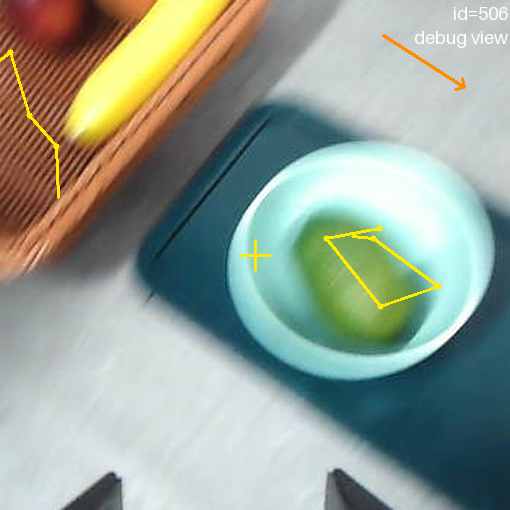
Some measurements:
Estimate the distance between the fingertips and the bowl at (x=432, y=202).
0.262m
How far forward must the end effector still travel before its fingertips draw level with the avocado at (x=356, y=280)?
0.208m
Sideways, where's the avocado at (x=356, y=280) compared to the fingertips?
0.066m right
